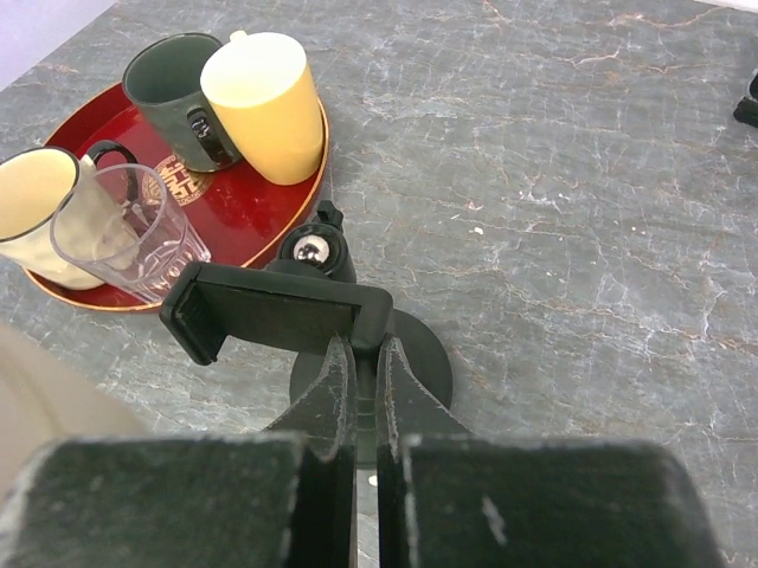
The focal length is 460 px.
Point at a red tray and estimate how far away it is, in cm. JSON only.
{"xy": [241, 213], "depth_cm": 41.2}
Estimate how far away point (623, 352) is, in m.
0.31
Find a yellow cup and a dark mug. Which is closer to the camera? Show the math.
Yellow cup: pixel (256, 82), depth ~ 33.6 cm
Dark mug: pixel (161, 77), depth ~ 40.9 cm
Compare the depths: 33.6 < 40.9
Answer: yellow cup
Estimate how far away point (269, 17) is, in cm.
55.6
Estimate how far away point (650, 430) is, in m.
0.29
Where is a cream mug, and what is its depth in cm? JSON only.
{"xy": [38, 178], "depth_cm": 36.2}
